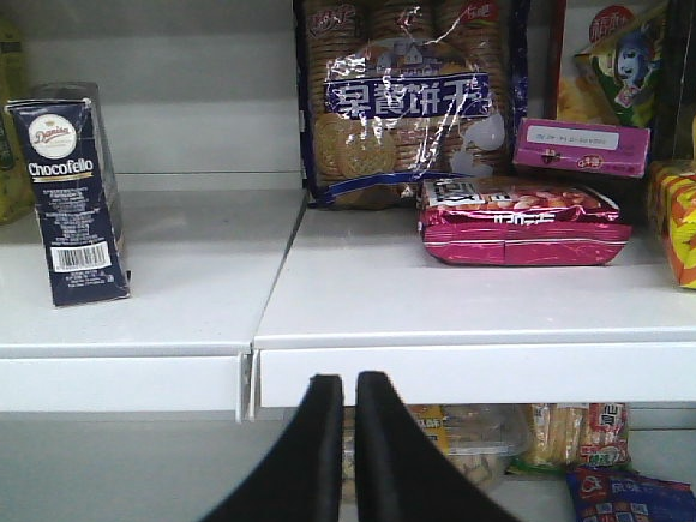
**Longest side of the flat pink snack bag located at [520, 221] — how long? Tell me briefly.**
Best guess, 11.9 cm.

